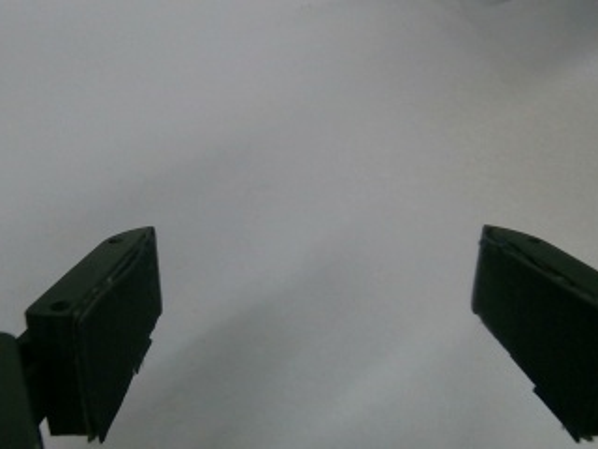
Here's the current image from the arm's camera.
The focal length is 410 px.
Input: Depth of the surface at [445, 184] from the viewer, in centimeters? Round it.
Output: Roughly 20 centimeters
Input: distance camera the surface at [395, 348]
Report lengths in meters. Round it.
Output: Roughly 0.15 meters
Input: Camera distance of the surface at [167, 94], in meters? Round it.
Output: Roughly 0.21 meters
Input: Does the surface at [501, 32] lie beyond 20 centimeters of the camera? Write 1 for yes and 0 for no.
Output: 1
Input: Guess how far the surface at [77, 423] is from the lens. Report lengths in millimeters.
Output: Roughly 64 millimeters
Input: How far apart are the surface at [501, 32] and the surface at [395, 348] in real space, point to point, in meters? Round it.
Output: Roughly 0.26 meters
